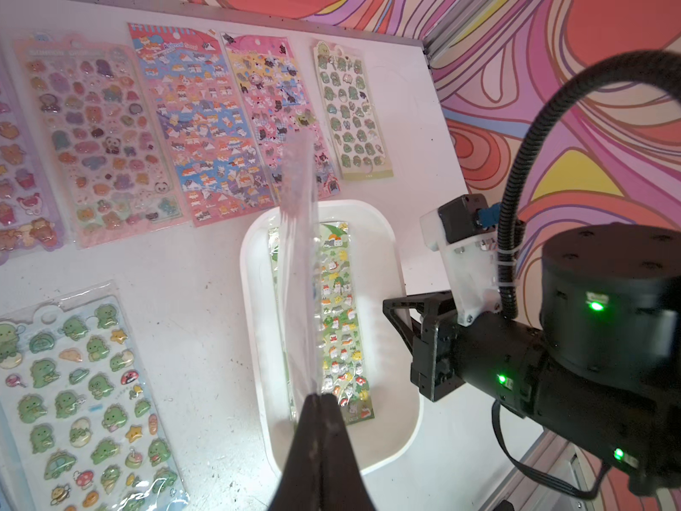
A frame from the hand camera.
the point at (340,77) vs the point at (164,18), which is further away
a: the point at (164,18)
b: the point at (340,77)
b
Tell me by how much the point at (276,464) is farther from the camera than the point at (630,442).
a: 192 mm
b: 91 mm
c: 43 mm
b
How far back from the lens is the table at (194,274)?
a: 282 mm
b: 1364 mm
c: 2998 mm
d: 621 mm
a
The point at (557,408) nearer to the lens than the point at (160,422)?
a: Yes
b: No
a
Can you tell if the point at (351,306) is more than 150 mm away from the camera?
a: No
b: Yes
b
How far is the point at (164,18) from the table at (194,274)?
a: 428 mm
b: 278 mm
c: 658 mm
b
